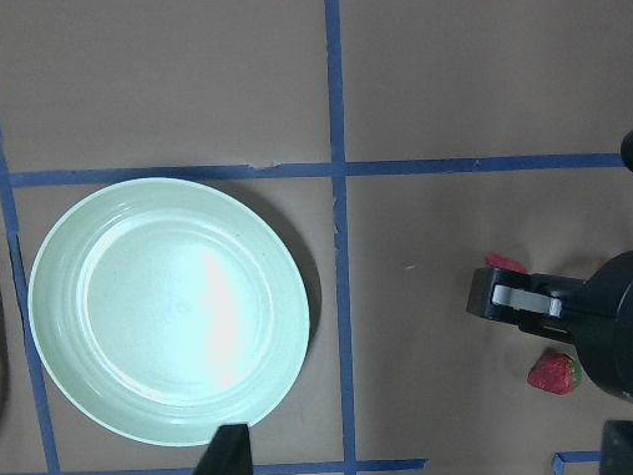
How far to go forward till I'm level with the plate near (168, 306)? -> 10.8 inches
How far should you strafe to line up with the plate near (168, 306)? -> 7.0 inches to the left
